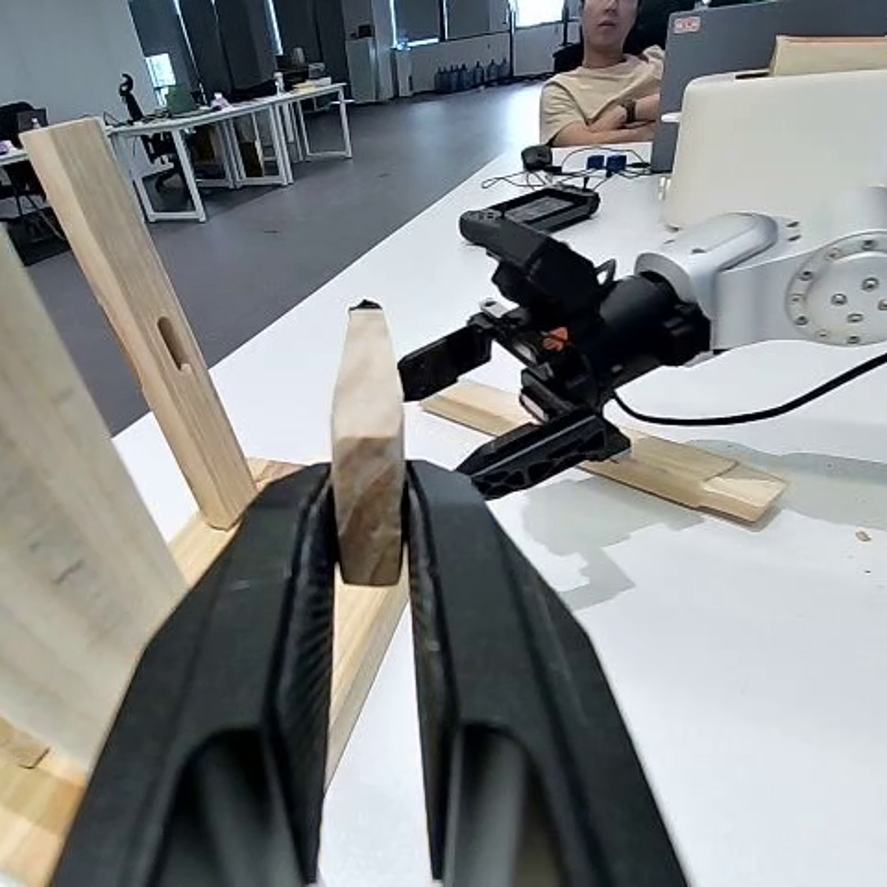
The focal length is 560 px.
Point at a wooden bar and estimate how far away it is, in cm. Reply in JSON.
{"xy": [76, 167], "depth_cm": 23.0}
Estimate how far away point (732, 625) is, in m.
0.27
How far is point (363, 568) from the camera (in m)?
0.09
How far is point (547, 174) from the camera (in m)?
1.12
